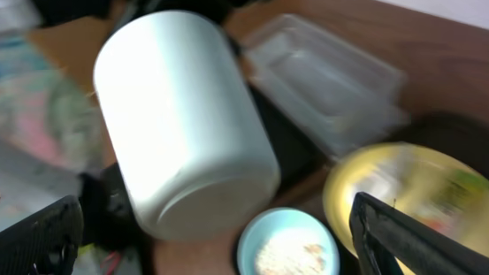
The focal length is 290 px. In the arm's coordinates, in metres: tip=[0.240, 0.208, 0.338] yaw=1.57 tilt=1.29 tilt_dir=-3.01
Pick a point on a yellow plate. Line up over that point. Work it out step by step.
Yellow plate: at (434, 163)
Where the gripper would land: below the picture
Error right in the picture ≈ 0.180 m
Error up in the picture ≈ 0.195 m
Picture right, in the arm's axes = (cos(yaw), sin(yaw)) = (cos(1.57), sin(1.57)) = (0.001, 1.000)
Picture up, in the arm's axes = (-sin(yaw), cos(yaw)) = (-1.000, 0.001)
Move = error right * picture right + error up * picture up = 0.180 * (0.001, 1.000) + 0.195 * (-1.000, 0.001) = (-0.195, 0.180) m
Target = tip + move = (0.240, 0.208) + (-0.195, 0.180) = (0.045, 0.388) m
Distance to move = sqrt((-0.195)^2 + 0.180^2) = 0.265 m
Already lined up (within 0.02 m)? 0.265 >= 0.02, so no
